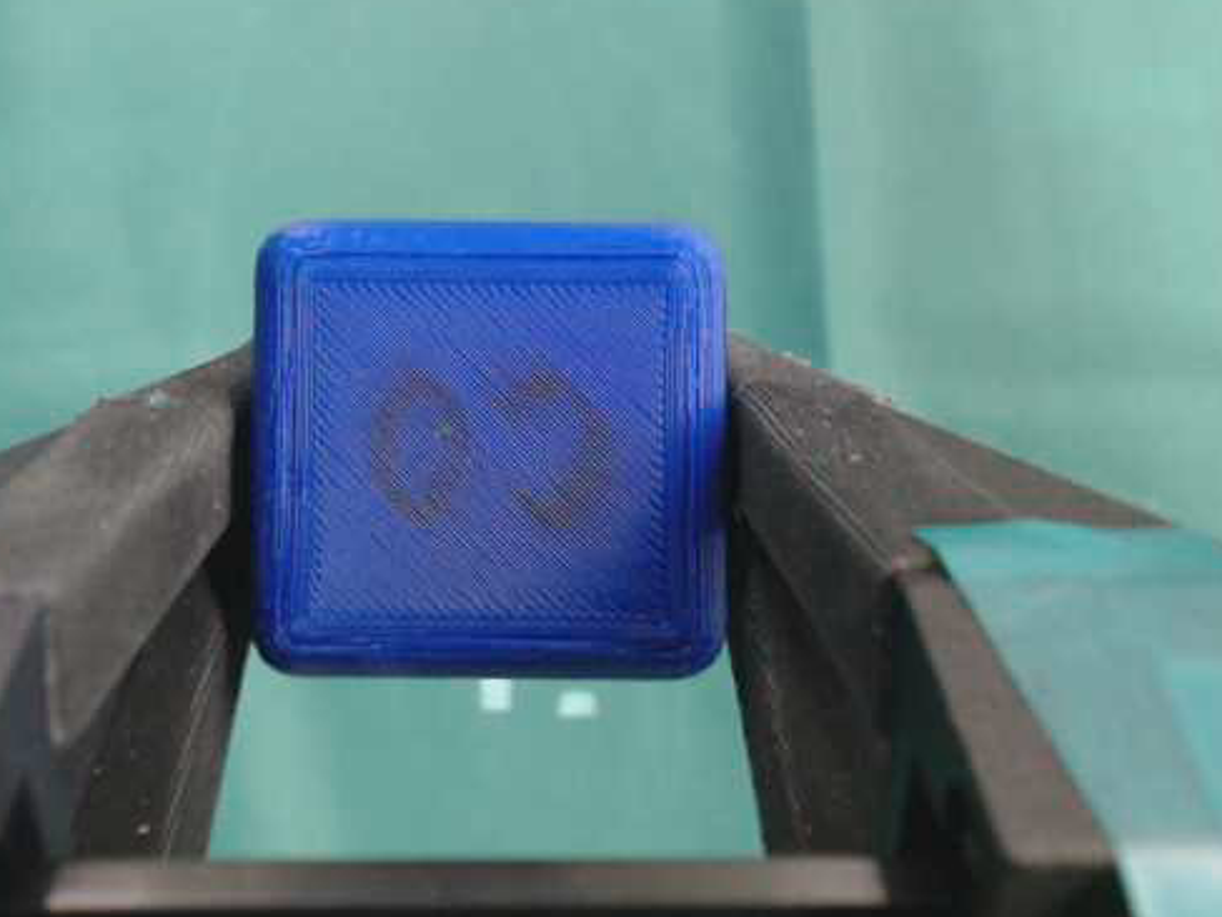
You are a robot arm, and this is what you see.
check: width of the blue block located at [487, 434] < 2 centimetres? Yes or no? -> no
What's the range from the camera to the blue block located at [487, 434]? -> 5.6 inches.
